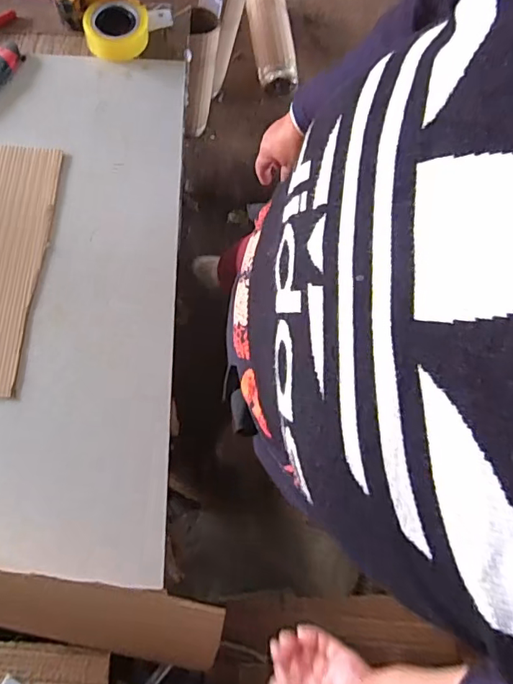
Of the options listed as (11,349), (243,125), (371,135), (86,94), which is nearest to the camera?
(371,135)

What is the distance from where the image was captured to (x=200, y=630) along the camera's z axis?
2.088 ft

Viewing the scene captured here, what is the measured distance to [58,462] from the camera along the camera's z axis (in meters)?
0.719

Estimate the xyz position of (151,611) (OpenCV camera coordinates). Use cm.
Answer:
(-12.9, 29.5, 63.8)

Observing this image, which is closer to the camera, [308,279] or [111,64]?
[308,279]

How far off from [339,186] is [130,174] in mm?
611

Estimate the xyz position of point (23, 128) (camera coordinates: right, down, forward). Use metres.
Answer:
(-0.394, -0.361, 0.731)

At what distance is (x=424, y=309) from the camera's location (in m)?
0.224

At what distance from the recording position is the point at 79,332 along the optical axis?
2.353 ft

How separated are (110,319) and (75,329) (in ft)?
0.181

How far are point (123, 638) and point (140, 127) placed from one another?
2.379ft

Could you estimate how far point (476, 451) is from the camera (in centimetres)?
21.4

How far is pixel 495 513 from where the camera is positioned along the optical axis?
8.40 inches

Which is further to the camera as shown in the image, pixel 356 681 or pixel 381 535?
pixel 356 681

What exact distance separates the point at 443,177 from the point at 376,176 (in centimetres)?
3.5

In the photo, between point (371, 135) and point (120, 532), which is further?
point (120, 532)

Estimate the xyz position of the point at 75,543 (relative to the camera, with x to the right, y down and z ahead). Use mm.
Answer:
(-253, 263, 714)

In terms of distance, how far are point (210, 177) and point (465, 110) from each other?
1.385 metres

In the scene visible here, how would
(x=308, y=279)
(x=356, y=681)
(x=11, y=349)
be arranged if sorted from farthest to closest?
(x=11, y=349)
(x=356, y=681)
(x=308, y=279)

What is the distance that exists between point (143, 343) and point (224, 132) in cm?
105.2

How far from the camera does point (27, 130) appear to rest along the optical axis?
733mm

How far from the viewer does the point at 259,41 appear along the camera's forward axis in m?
1.605

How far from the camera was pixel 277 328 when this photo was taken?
31.3 cm
